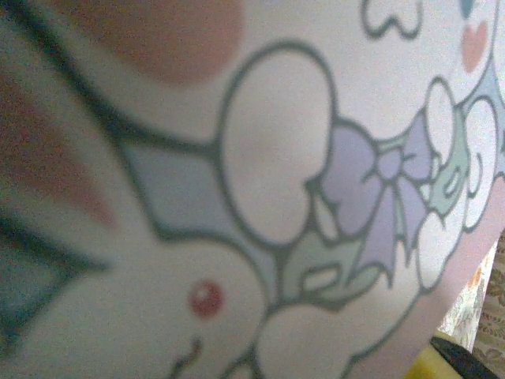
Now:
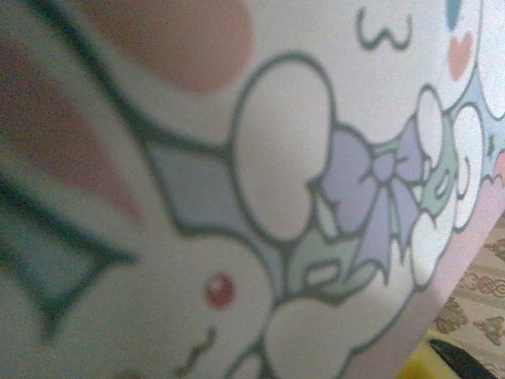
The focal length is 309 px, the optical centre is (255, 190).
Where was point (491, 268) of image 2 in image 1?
out of view
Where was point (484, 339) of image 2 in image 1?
out of view
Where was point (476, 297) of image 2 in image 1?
out of view
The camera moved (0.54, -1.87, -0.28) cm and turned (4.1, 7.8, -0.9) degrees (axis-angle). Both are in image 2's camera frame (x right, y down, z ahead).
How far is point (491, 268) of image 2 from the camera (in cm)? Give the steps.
In image 1: out of view, so can't triangulate
Estimated depth ≈ 54.8 cm
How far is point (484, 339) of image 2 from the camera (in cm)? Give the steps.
In image 1: out of view, so can't triangulate
Estimated depth ≈ 52.2 cm
